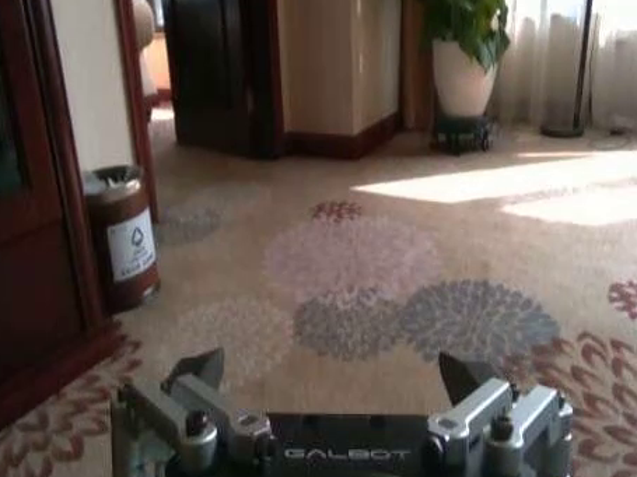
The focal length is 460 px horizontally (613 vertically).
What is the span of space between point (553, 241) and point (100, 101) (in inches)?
59.85

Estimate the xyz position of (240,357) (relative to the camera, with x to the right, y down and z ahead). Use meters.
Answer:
(-0.179, 0.202, 1.042)

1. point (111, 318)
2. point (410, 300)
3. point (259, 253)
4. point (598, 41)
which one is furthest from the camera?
point (598, 41)

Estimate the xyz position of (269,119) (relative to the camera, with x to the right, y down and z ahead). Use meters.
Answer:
(-0.259, -0.472, 2.368)

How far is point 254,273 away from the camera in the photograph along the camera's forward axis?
1.363m

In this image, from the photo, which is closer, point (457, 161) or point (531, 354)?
point (531, 354)

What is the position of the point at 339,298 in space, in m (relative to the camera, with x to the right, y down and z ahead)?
(0.055, 0.119, 1.226)

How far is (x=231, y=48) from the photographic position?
2367mm

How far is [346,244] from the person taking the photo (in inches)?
58.76

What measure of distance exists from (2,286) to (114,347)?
0.273 m

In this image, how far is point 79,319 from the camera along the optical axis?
1022mm

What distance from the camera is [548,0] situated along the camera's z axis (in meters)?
2.498

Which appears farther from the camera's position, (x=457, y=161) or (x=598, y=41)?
(x=598, y=41)

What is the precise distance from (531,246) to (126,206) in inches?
46.44

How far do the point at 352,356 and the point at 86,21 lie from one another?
46.71 inches

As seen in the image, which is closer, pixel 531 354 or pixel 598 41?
pixel 531 354

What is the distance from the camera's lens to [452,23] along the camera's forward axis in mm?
2039

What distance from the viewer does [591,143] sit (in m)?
2.264

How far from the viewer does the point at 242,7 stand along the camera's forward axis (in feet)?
7.397

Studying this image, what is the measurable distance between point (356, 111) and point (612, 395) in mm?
1588

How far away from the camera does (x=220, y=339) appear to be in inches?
43.56

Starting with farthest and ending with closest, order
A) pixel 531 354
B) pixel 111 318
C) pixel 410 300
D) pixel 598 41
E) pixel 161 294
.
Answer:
1. pixel 598 41
2. pixel 161 294
3. pixel 410 300
4. pixel 111 318
5. pixel 531 354

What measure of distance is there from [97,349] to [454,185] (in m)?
1.402
